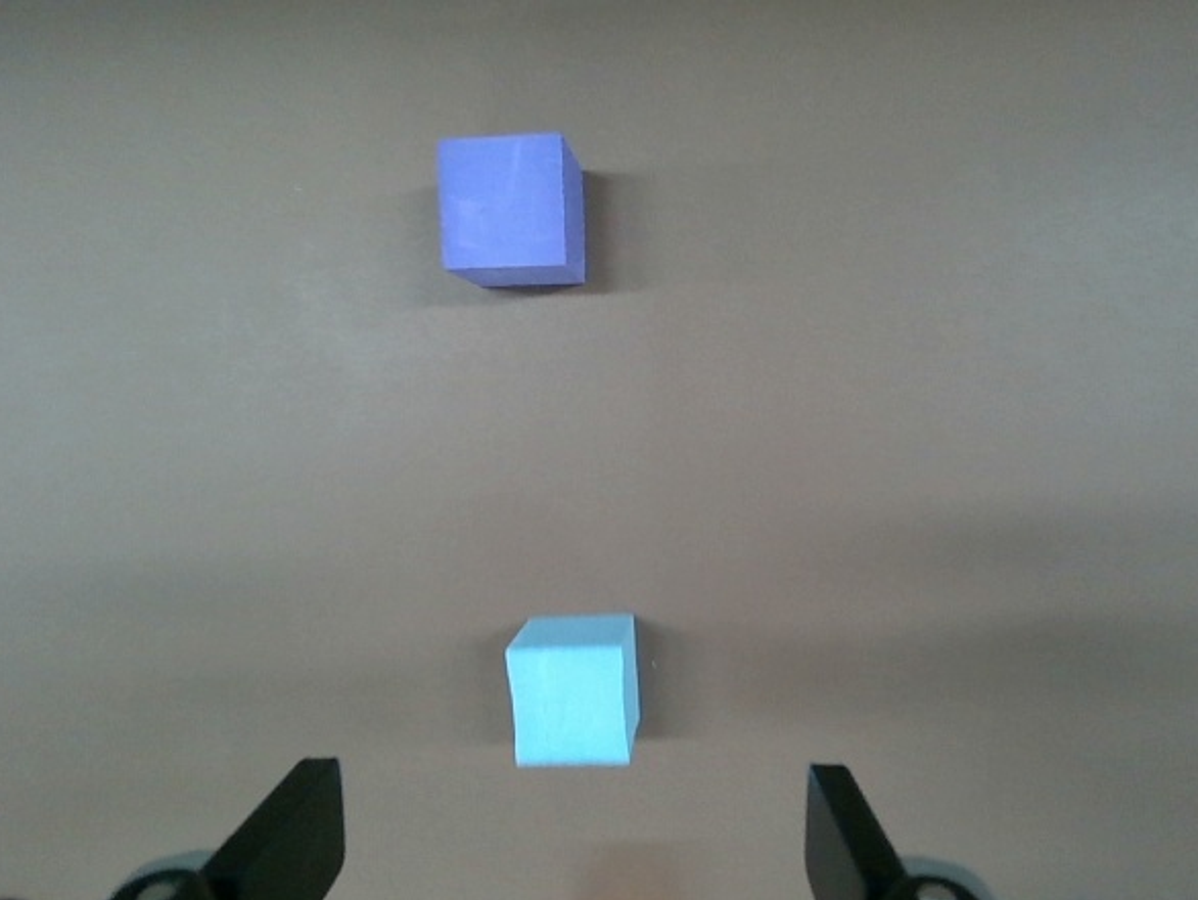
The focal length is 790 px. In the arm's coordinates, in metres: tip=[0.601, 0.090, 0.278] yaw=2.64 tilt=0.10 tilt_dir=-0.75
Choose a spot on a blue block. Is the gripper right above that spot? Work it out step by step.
Blue block: pixel (575, 692)
Where the gripper would land: (660, 553)
Error right in the picture: about -0.039 m
Error up in the picture: about -0.059 m
Picture right, in the arm's axes = (cos(yaw), sin(yaw)) = (cos(2.64), sin(2.64)) = (-0.877, 0.481)
Picture up, in the arm's axes = (-sin(yaw), cos(yaw)) = (-0.481, -0.877)
Move = error right * picture right + error up * picture up = -0.039 * (-0.877, 0.481) + (-0.059) * (-0.481, -0.877) = (0.063, 0.033) m
Target = tip + move = (0.601, 0.090) + (0.063, 0.033) = (0.664, 0.123) m
Distance to move = sqrt(0.063^2 + 0.033^2) = 0.071 m
Lined up (within 0.02 m)? 0.071 >= 0.02, so no
